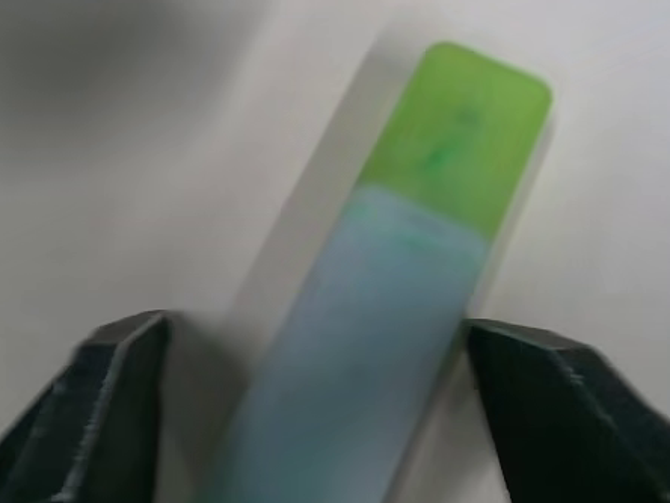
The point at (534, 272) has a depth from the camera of 4 inches.
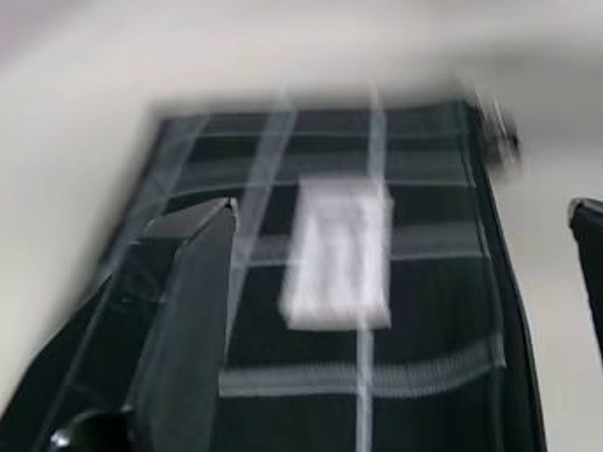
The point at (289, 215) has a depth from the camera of 10 inches.
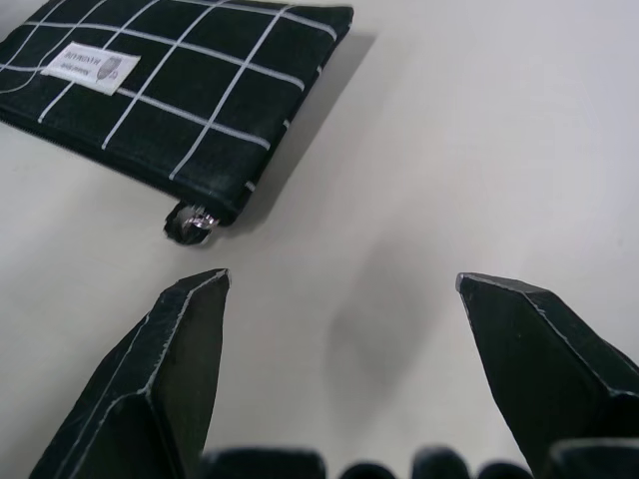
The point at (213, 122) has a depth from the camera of 7 inches.
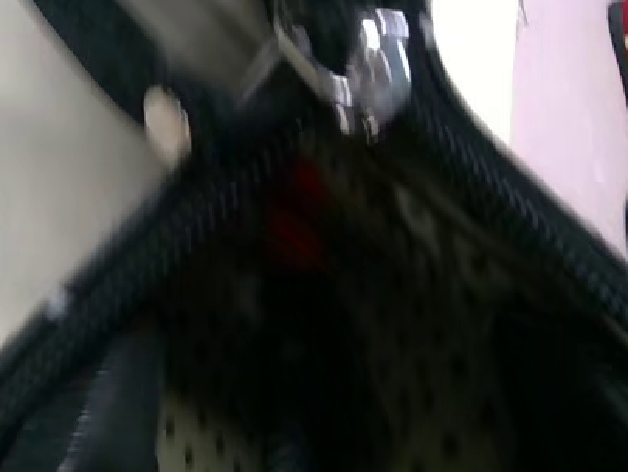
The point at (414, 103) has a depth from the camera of 3 inches.
